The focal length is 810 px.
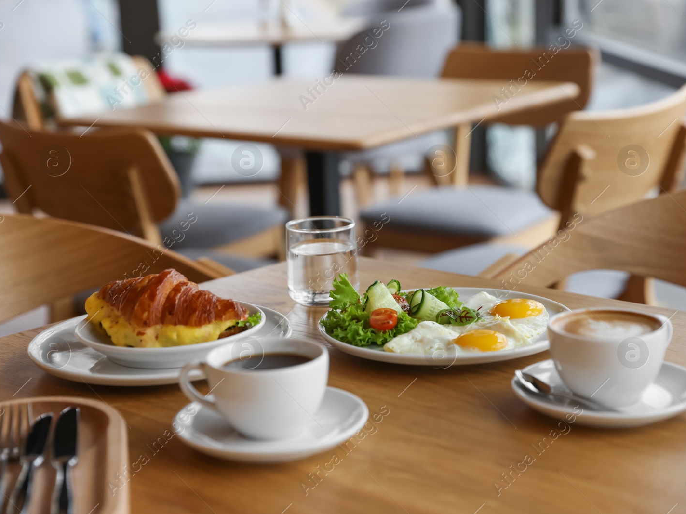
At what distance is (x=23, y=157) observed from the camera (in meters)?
1.89

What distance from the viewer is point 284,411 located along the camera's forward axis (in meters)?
0.56

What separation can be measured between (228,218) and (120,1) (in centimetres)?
305

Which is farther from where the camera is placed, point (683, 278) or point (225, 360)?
point (683, 278)

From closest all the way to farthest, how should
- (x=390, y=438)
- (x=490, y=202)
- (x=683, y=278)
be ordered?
(x=390, y=438), (x=683, y=278), (x=490, y=202)

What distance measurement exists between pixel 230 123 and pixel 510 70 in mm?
1177

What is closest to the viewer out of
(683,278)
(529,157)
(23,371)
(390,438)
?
(390,438)

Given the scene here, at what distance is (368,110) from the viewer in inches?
85.1

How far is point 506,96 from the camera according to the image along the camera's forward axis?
2.27m

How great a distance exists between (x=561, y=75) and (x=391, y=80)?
572 mm

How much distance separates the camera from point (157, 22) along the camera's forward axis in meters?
4.88

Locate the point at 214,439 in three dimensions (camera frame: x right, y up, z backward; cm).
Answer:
(-9, -13, -58)

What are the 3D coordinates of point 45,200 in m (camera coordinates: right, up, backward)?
(-0.71, 0.14, -1.94)

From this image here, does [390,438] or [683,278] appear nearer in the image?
[390,438]

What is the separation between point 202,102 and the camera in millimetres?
2479

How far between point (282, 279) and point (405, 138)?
95 centimetres

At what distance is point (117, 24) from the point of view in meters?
4.90

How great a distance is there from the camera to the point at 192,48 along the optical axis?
16.4ft

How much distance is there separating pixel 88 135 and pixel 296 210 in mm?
1642

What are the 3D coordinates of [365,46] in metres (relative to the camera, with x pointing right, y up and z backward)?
(0.10, 0.91, -3.52)

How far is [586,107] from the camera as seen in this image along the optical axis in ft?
8.84

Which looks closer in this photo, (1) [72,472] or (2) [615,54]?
(1) [72,472]

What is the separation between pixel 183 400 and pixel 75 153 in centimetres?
125
